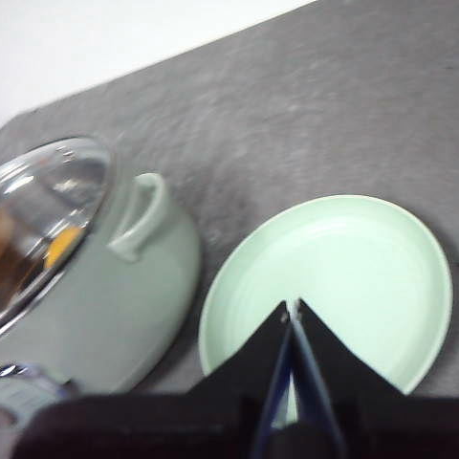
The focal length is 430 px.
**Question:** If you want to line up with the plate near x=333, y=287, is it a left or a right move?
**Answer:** Right.

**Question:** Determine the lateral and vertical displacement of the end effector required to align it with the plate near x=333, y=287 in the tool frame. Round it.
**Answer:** 3 cm right; 10 cm down.

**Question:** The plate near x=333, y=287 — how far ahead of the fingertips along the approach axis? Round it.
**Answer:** About 20 cm.

